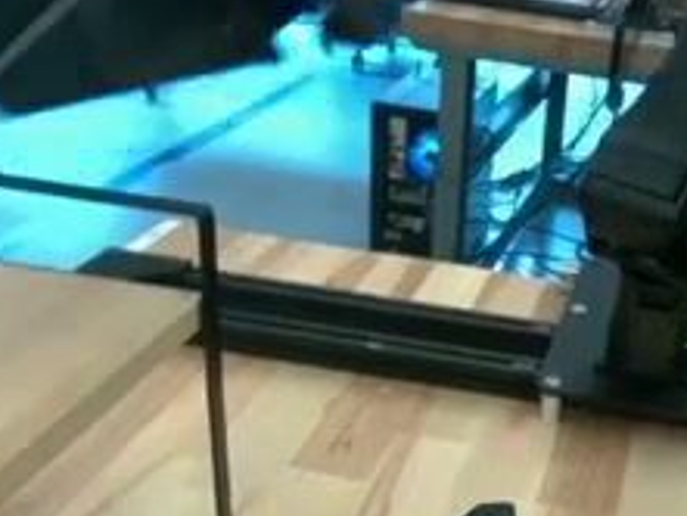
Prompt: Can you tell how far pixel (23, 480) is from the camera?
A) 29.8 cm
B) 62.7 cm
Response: A

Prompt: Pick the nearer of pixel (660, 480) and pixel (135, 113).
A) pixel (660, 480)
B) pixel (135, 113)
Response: A

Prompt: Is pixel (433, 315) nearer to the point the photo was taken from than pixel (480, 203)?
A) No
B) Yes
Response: B

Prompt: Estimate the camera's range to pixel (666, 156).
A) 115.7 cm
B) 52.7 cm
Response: B

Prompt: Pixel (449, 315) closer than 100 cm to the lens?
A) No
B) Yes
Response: B

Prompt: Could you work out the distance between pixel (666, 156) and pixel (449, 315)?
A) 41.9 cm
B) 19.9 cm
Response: B

